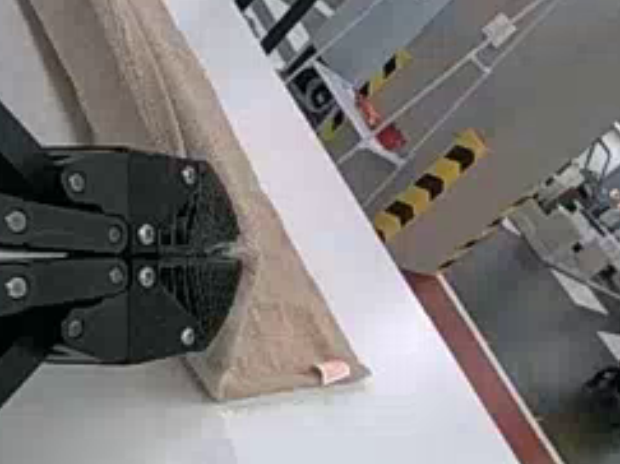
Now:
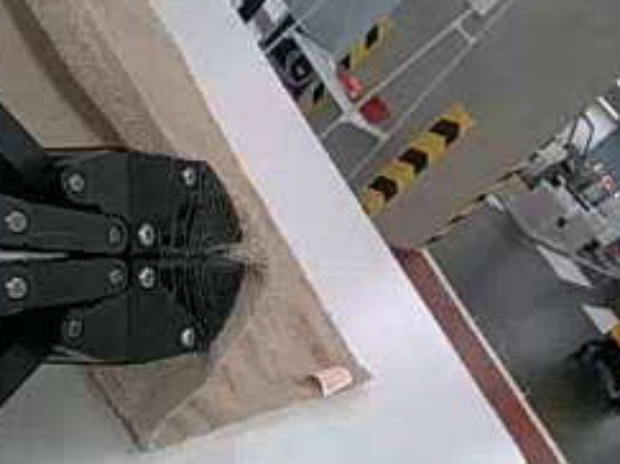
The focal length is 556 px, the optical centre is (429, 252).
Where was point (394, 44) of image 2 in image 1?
[411, 74]
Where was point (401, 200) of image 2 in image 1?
[417, 224]
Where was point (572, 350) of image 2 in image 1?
[587, 377]
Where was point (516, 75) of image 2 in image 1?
[530, 103]
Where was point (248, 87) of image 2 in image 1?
[272, 119]
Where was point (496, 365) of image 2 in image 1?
[508, 390]
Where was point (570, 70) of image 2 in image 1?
[583, 98]
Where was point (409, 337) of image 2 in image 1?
[416, 354]
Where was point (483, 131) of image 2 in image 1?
[497, 157]
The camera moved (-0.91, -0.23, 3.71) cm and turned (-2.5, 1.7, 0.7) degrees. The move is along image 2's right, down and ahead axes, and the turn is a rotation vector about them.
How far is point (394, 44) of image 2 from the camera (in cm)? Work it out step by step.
Match in image 1: (411, 74)
Lens distortion: small
Corrected for the turn = (411, 74) rotated by (2.5, -1.7, -0.7) degrees = (392, 47)
Shift in y = 47 − 44 = 3 px, too small to triangulate
Depth ≈ 255.7 cm
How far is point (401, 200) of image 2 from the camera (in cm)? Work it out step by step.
Match in image 1: (417, 224)
Lens distortion: small
Corrected for the turn = (417, 224) rotated by (2.5, -1.7, -0.7) degrees = (400, 200)
Shift in x = 400 − 401 = -1 px, too small to triangulate
Depth ≈ 266.1 cm
